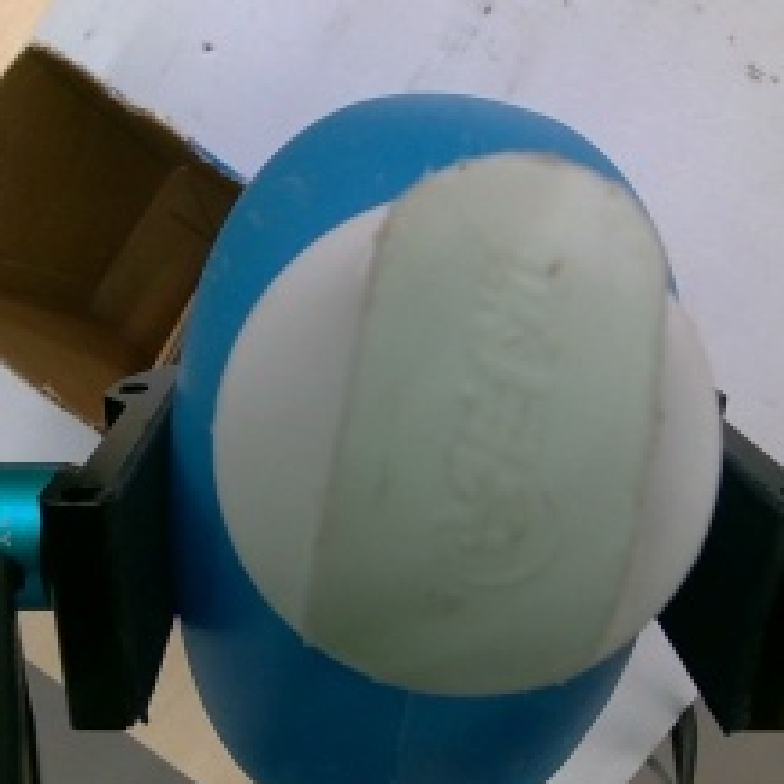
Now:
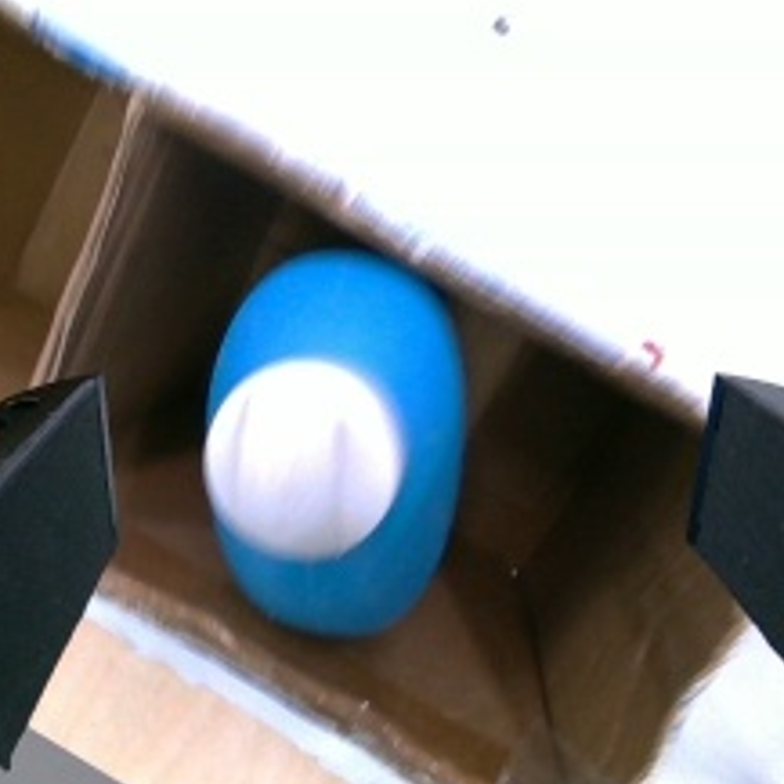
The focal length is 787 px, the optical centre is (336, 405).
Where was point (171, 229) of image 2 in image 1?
hidden
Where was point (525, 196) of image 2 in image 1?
hidden
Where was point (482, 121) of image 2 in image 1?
hidden
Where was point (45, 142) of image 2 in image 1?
[133, 206]
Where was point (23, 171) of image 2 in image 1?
[116, 225]
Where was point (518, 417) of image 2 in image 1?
hidden
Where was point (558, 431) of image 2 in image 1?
hidden
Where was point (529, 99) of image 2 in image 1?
hidden
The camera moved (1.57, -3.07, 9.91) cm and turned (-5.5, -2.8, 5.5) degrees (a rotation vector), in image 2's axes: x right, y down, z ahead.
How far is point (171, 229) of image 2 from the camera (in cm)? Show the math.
Match in image 1: hidden, so can't triangulate
Depth by eye ≈ 20.3 cm
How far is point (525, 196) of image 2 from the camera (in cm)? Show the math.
Match in image 1: hidden, so can't triangulate
Depth by eye ≈ 29.9 cm
